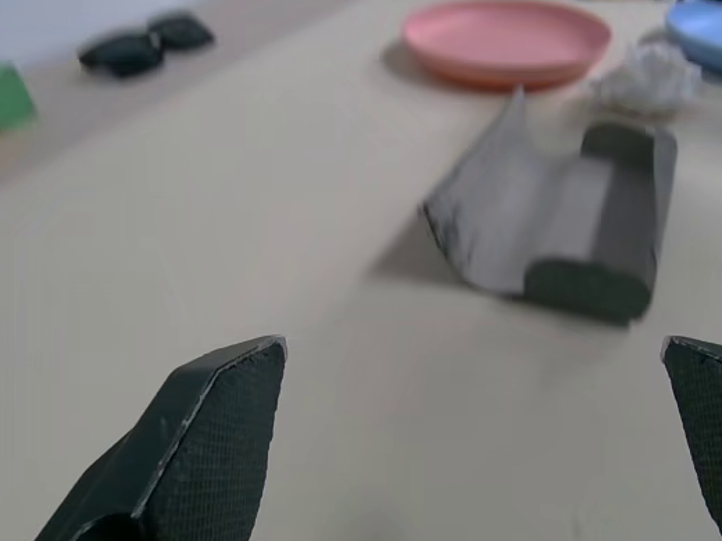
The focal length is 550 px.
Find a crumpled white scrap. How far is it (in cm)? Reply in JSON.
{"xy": [650, 75], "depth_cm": 39.9}
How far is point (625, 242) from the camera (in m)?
0.281
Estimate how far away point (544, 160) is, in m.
0.362
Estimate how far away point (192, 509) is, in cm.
6.5
